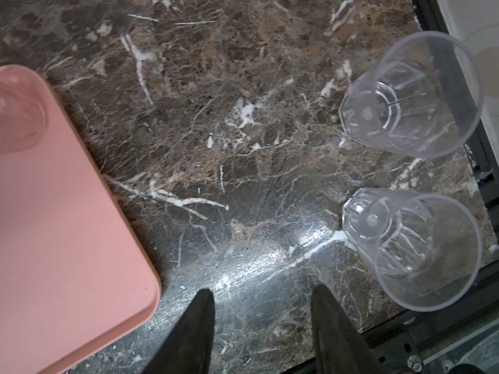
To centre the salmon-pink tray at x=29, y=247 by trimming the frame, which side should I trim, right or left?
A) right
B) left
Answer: A
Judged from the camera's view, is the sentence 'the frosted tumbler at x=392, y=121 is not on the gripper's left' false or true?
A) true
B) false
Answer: A
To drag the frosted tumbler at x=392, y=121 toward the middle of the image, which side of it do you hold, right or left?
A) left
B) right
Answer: A
